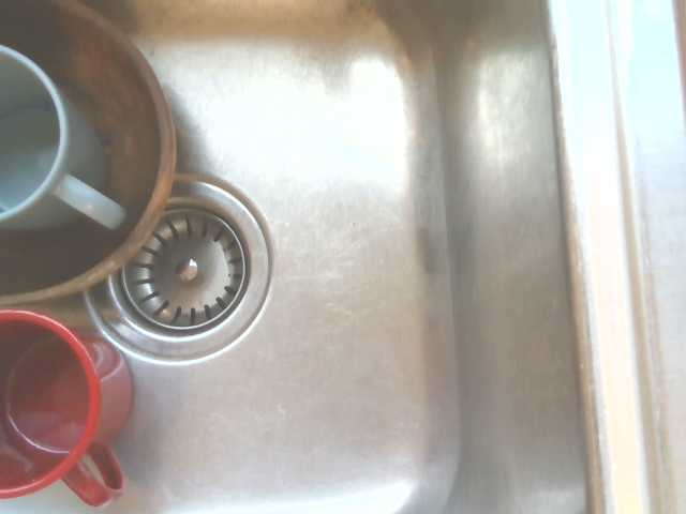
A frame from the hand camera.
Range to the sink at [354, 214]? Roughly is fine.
15 in
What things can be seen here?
Two mugs, a bowl, and a sink with a drain strainer
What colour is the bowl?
Brown
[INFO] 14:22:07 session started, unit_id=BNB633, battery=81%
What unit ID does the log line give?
The log line gives the unit ID as BNB633.
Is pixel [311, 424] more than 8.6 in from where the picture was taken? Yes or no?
yes
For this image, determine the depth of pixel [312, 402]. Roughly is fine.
15 in
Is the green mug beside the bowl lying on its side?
There is no green mug; the mug beside the bowl is red.
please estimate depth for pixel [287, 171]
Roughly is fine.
15 in
